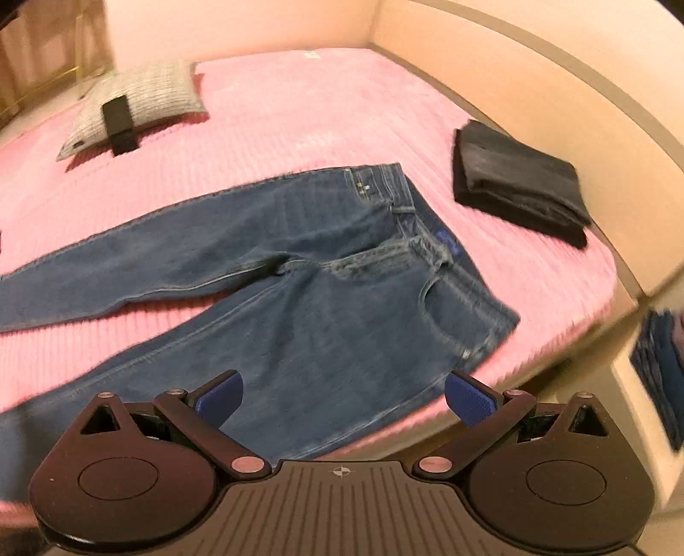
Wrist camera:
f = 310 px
<question>Can you tell me whether the surface at (456,206) or the surface at (228,47) is closer to the camera?</question>
<answer>That would be the surface at (456,206).</answer>
<question>nearer the camera? the surface at (390,106) or the surface at (352,250)</question>
<answer>Should be the surface at (352,250).</answer>
<question>Verify: the surface at (145,253) has smaller depth from the camera than the surface at (212,358).</question>
<answer>nope</answer>
<question>distance from the surface at (352,250) to the surface at (212,358)? Use inches.</question>
<answer>Close to 9.3in.</answer>
<question>Could you estimate how far the surface at (476,501) is from the camera? Use inches.</question>
<answer>The surface at (476,501) sits about 1.7in away.</answer>
